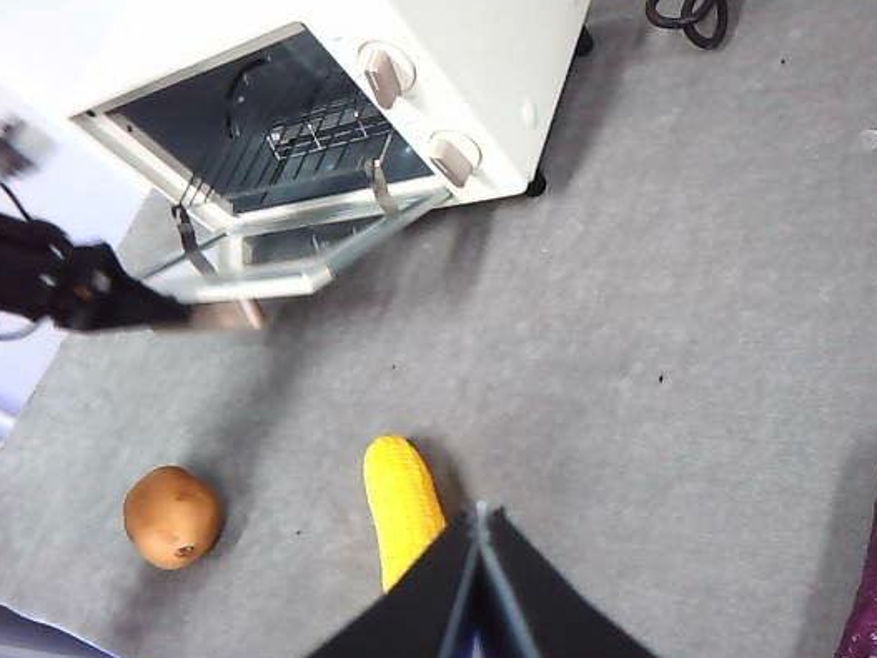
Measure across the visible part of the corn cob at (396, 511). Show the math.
Actual size ≈ 4.7 cm
Edges: (369, 516), (441, 503)
Size in the image = √((441 − 369)² + (516 − 503)²) = 73 px
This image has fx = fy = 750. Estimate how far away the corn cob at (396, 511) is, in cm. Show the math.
Depth = focal length × actual size / size in the image = 750 × 4.7 / 73 = 48.3 cm
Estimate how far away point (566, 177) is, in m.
0.558
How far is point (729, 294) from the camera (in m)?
0.436
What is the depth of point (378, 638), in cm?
8.5
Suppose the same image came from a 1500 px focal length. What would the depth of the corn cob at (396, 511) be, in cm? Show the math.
Depth = focal length × actual size / size in the image = 1500 × 4.7 / 73 = 96.6 cm
